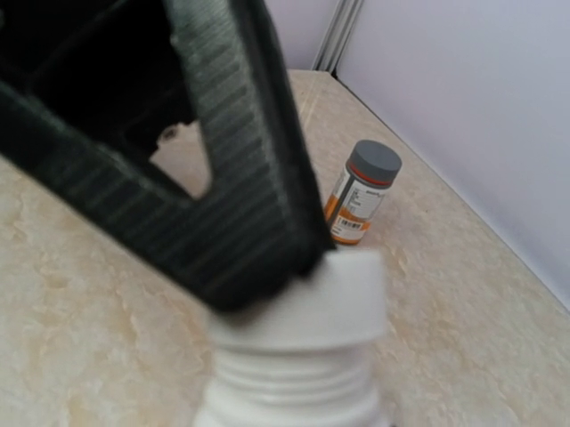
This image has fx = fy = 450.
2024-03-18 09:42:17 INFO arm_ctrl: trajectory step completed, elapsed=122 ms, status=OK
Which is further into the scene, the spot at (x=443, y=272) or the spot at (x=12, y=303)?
the spot at (x=443, y=272)

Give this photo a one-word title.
Gripper

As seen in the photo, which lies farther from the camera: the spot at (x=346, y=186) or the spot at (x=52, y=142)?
the spot at (x=346, y=186)

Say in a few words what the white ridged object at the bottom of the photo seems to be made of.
White plastic

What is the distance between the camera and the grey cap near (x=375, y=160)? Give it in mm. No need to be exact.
about 438 millimeters

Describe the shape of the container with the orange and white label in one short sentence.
It is a cylinder with a round, flat-topped lid.

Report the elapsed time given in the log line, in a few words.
122 ms

